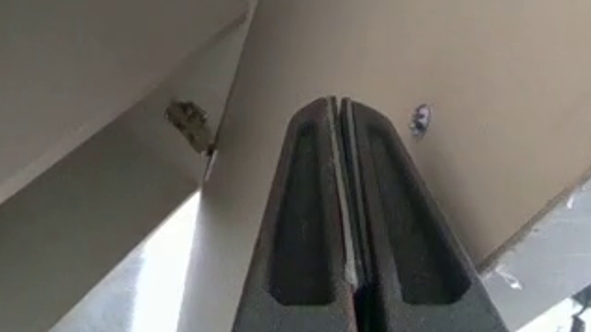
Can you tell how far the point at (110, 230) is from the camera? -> Around 62.3cm.
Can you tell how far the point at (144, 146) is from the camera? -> Around 66.4cm.
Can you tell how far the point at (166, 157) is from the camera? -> Around 66.0cm.
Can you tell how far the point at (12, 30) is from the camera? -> Around 38.4cm.
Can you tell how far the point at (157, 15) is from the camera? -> Around 43.4cm.
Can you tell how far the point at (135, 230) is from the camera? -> Around 62.9cm.
